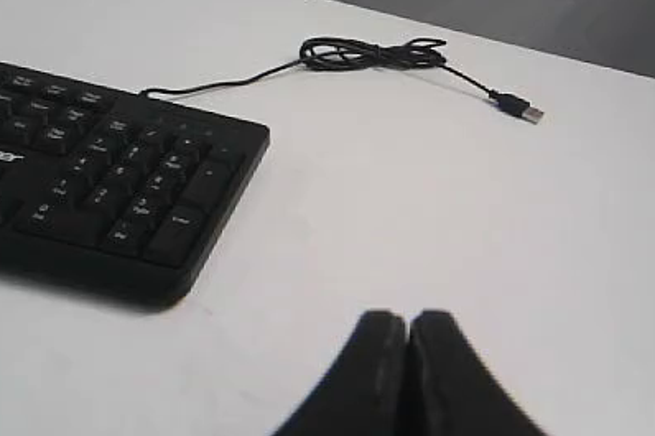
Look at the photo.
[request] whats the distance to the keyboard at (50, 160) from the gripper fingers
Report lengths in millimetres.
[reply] 325 mm.
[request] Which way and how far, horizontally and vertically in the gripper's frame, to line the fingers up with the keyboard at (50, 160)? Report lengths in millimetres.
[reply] 165 mm left; 53 mm down.
